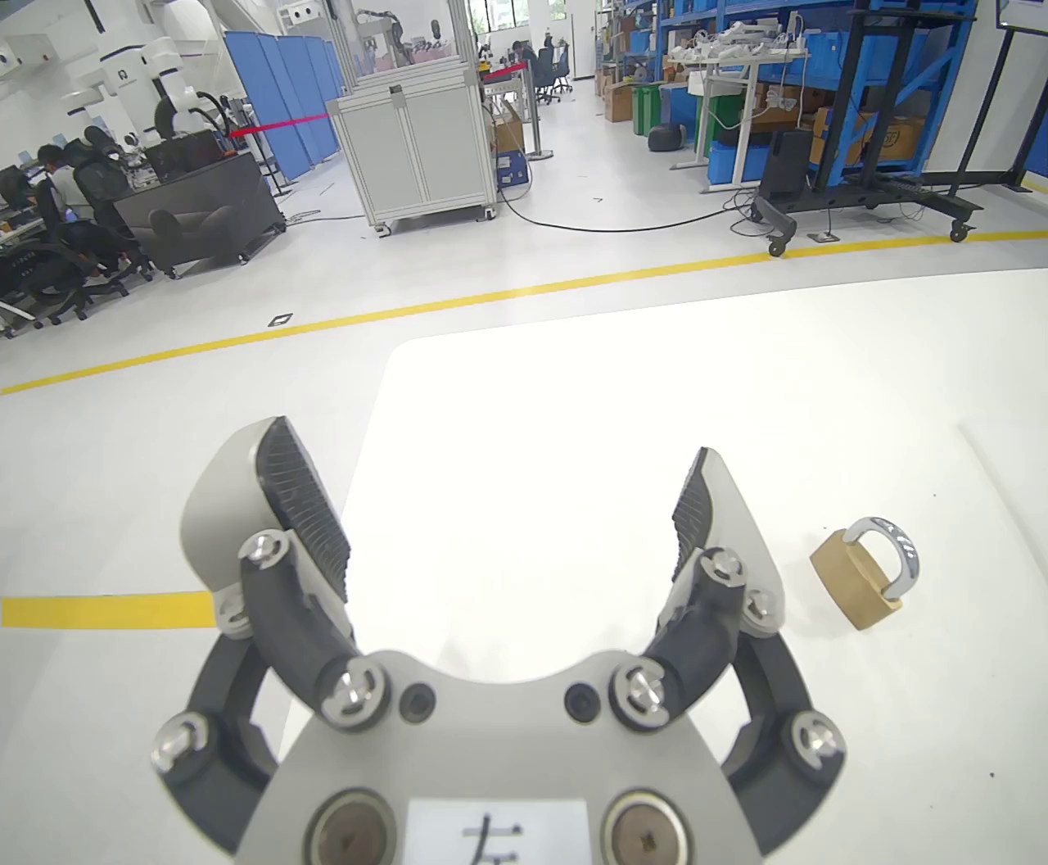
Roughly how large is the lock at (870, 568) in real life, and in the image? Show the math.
True size ≈ 4.4 cm
Opposite edges: (844, 529), (897, 609)
Size in pixels = sqrt((897 - 844)^2 + (609 - 529)^2) = 96 px
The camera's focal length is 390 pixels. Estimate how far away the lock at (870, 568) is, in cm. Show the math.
Distance = focal length * true size / size in pixels = 390 * 4.4 / 96 = 17.9 cm
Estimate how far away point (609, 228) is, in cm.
227.5
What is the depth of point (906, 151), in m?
1.925
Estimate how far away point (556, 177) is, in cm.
314.6
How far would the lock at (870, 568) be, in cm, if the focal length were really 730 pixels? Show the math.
Distance = focal length * true size / size in pixels = 730 * 4.4 / 96 = 33.5 cm
